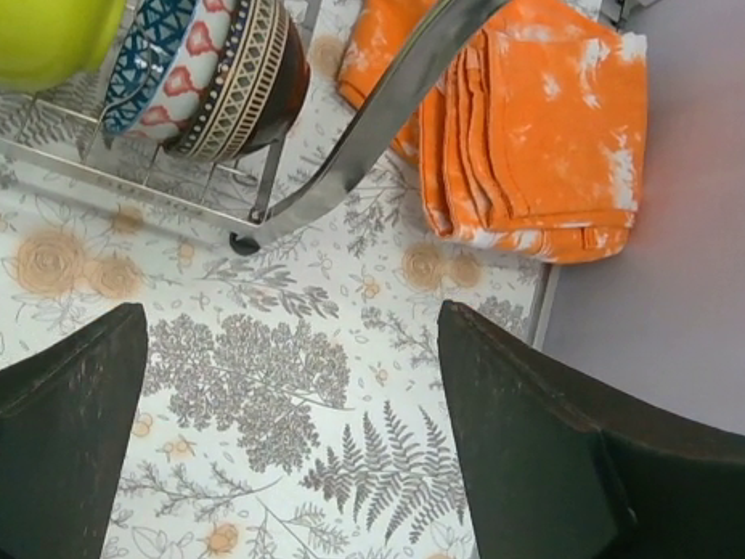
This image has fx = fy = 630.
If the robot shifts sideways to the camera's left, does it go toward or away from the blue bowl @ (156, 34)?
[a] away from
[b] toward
[b] toward
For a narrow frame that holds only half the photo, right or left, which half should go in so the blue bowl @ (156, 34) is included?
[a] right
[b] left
[b] left
